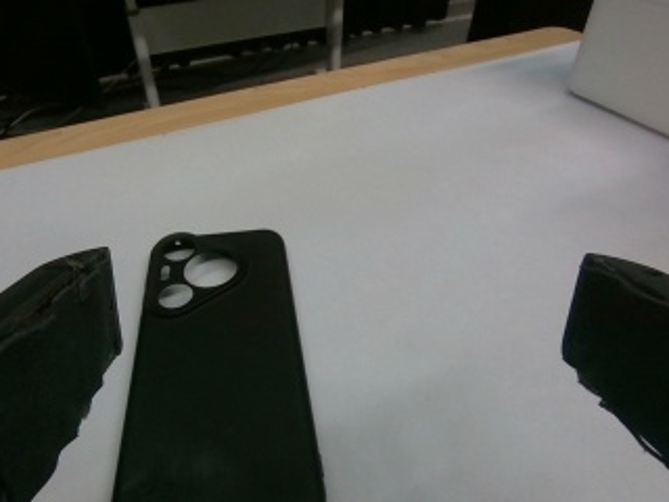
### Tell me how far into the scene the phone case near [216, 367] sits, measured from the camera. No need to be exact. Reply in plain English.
The phone case near [216, 367] sits about 200 millimetres away.

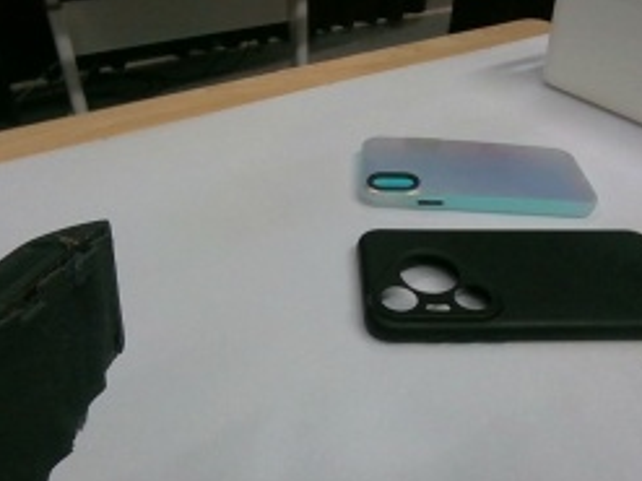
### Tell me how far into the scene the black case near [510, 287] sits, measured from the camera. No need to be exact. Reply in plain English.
The black case near [510, 287] sits about 275 millimetres away.

